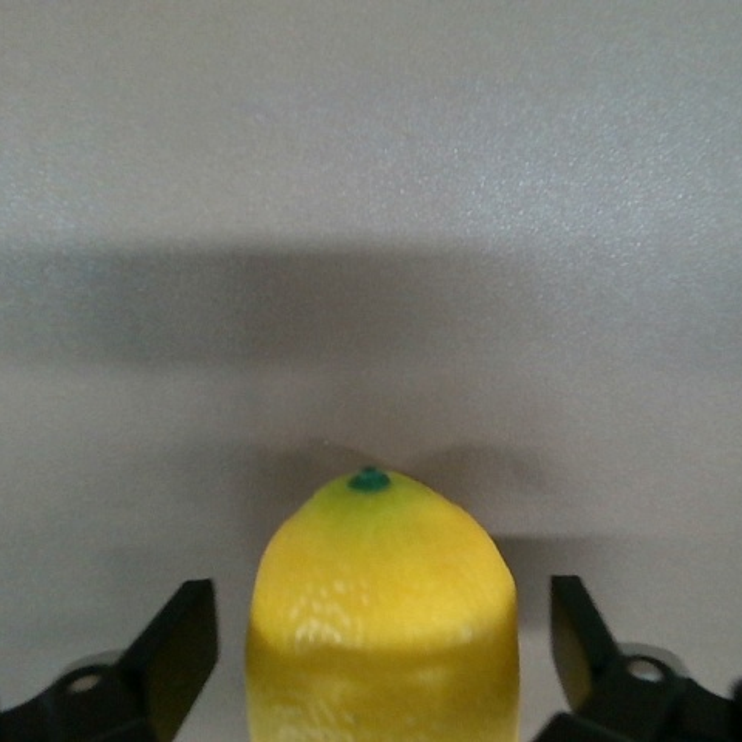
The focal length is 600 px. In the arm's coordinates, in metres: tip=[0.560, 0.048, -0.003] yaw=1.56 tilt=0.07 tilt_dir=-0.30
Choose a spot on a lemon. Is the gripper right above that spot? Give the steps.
Lemon: pixel (382, 619)
Spot straight below the gripper: (383, 591)
Error right in the image: about 0.004 m
Error up in the image: about 0.021 m (measured in the arm's xy plane; from this camera angle, the point appears below the landing spot)
Image right, in the arm's axes = (cos(yaw), sin(yaw)) = (cos(1.56), sin(1.56)) = (0.011, 1.000)
Image up, in the arm's axes = (-sin(yaw), cos(yaw)) = (-1.000, 0.011)
Move = error right * image right + error up * image up = 0.004 * (0.011, 1.000) + 0.021 * (-1.000, 0.011) = (-0.021, 0.004) m
Goal = tip + move = (0.560, 0.048) + (-0.021, 0.004) = (0.539, 0.052) m
Distance to move = sqrt((-0.021)^2 + 0.004^2) = 0.021 m
Lined up (within 0.02 m)? 0.021 >= 0.02, so no
